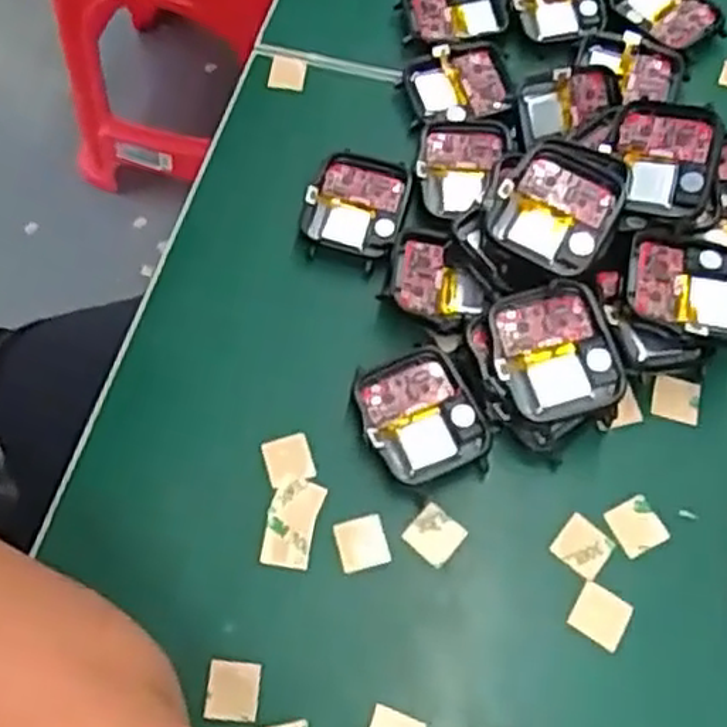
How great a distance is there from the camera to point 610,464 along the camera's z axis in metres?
0.318

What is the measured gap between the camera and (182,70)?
1.297 metres

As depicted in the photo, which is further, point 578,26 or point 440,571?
point 578,26

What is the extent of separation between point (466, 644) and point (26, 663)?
0.435ft

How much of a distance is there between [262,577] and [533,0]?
26.0 cm

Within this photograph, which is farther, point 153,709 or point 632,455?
point 632,455

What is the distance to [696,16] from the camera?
382mm

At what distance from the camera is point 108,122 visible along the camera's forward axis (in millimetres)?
1059

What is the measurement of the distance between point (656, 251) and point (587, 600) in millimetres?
117

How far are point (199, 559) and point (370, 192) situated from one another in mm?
147

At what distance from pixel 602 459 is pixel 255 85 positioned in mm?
210

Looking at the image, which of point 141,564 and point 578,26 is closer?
point 141,564

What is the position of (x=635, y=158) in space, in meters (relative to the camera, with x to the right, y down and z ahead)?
(0.097, -0.074, 0.323)

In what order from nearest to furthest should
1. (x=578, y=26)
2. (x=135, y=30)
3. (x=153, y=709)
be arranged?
(x=153, y=709), (x=578, y=26), (x=135, y=30)

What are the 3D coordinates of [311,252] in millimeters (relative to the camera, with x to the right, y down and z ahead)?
(-20, -43, 345)

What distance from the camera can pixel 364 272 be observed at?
34.2cm

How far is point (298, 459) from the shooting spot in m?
0.315

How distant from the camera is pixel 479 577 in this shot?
30.3 centimetres

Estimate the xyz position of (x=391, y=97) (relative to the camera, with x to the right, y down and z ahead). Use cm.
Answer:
(1.2, -11.4, 37.6)

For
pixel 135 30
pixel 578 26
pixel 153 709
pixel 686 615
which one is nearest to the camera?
pixel 153 709

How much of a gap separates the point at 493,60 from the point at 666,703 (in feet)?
0.794

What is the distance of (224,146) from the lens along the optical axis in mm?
380

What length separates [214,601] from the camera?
298 mm
